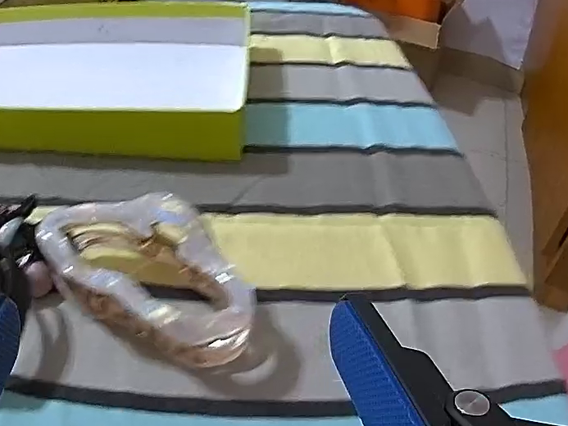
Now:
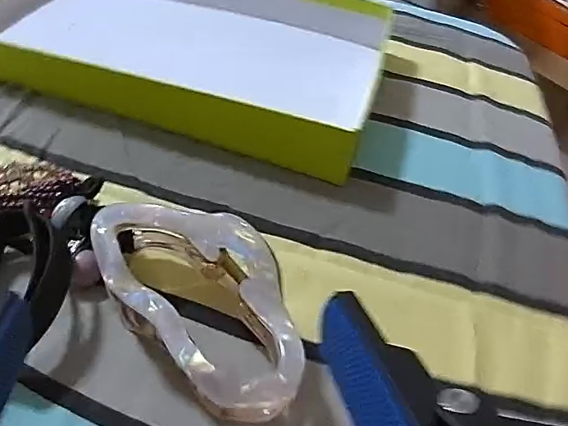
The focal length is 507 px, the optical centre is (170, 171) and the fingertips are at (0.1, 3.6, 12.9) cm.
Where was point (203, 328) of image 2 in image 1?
[155, 300]
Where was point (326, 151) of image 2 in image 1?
[218, 136]
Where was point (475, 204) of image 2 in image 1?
[359, 148]
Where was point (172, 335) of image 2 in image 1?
[134, 300]
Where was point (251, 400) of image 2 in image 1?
[216, 334]
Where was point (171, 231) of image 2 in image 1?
[107, 224]
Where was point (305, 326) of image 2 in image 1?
[242, 276]
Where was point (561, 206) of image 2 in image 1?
[438, 131]
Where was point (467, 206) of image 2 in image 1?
[353, 151]
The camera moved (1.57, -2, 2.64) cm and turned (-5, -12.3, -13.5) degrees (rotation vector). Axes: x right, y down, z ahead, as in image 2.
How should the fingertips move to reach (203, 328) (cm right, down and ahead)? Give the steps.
Same point in image 1: (155, 300)
Lens distortion: small
Corrected for the turn = (155, 300) rotated by (5, 12.3, 13.5) degrees = (239, 261)
Shift in y = 261 − 328 = -67 px
Pixels from centre = 261 − 171 = 90 px
Depth = (focal length × move down − pixels from centre × move ahead) / shift = (507 × (-2) − 90 × 2.64) / (-67) = (-1014 − 237.6) / (-67) = -1251.6 / (-67) = 18.7 cm
Right of the camera ≈ 1.3 cm
Down from the camera ≈ 6.0 cm
From the fingertips = (right, down, depth) − fingertips = (1.3, 6.0, 18.7) − (0.1, 3.6, 12.9) = (1.2, 2.4, 5.8) cm
Between the fingers? no
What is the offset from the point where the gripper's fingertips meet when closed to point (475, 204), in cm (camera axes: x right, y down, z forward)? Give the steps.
Same point in image 1: (359, 148)
Lens distortion: too large to triangulate
Estimated depth ≈ 22.0 cm
Right of the camera ≈ 15.3 cm
Down from the camera ≈ 1.6 cm
From the fingertips = (right, down, depth) − fingertips = (15.3, 1.6, 22.0) − (0.1, 3.6, 12.9) = (15.2, -2.0, 9.1) cm
Between the fingers? no
